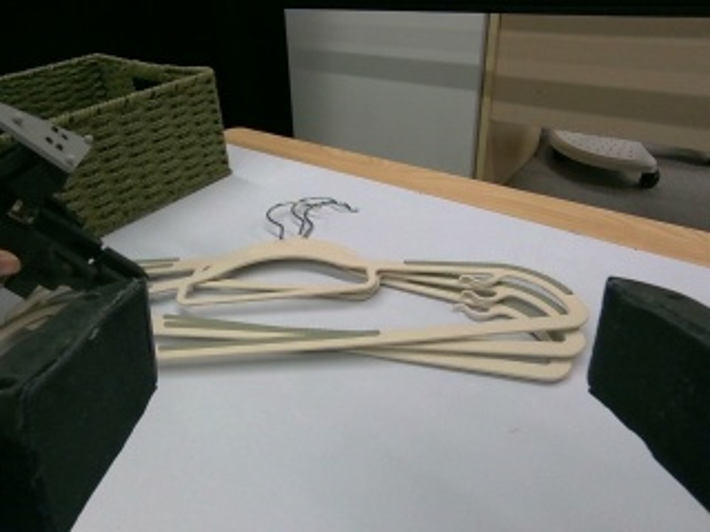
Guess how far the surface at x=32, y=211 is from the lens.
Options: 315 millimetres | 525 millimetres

315 millimetres

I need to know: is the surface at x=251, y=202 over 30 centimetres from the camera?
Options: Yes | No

Yes

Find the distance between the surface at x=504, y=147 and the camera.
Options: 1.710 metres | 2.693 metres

1.710 metres

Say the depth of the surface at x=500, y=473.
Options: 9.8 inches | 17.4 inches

9.8 inches

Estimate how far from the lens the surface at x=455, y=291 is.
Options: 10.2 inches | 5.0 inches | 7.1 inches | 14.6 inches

14.6 inches

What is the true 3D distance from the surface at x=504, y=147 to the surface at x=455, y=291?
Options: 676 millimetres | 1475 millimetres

1475 millimetres

